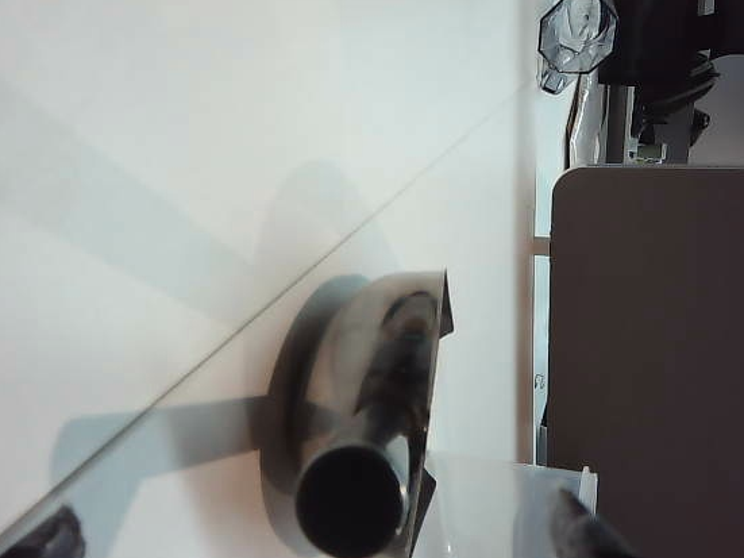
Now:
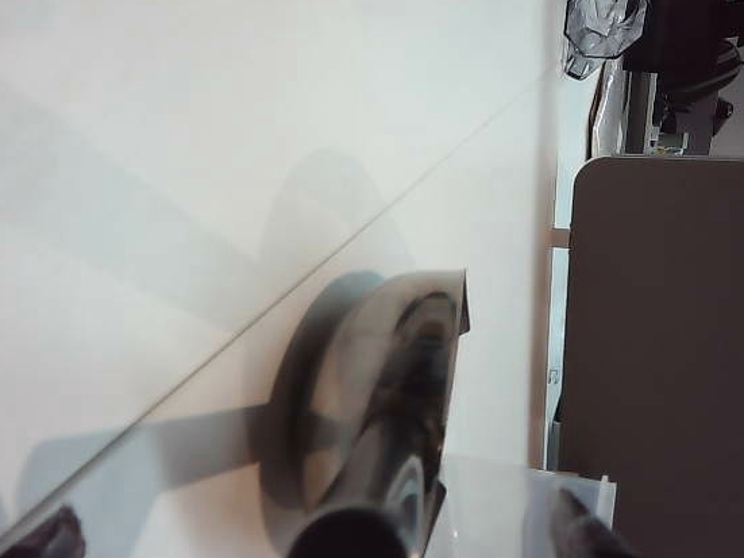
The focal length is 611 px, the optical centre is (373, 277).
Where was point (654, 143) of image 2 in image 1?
[633, 154]
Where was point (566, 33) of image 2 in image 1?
[540, 50]
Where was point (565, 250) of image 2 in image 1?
[546, 258]
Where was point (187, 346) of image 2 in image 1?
[194, 339]
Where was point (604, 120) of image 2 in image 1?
[580, 133]
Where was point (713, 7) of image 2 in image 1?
[686, 21]
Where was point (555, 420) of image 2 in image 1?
[543, 424]
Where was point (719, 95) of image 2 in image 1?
[694, 106]
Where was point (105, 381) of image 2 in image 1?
[125, 368]
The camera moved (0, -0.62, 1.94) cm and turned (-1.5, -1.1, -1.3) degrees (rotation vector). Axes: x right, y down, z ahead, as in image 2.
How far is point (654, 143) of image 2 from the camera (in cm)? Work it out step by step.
In image 1: (633, 154)
Lens distortion: small
With the camera's turn undone = (633, 154) rotated by (1.5, 1.1, 1.3) degrees = (651, 142)
Shift in x = 651 − 654 = -3 px, too small to triangulate
Depth by eye ≈ 336.1 cm
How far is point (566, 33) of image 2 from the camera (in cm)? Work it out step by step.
In image 1: (540, 50)
Lens distortion: small
With the camera's turn undone = (540, 50) rotated by (1.5, 1.1, 1.3) degrees = (560, 34)
Shift in x = 560 − 566 = -6 px, too small to triangulate
Depth by eye ≈ 63.2 cm
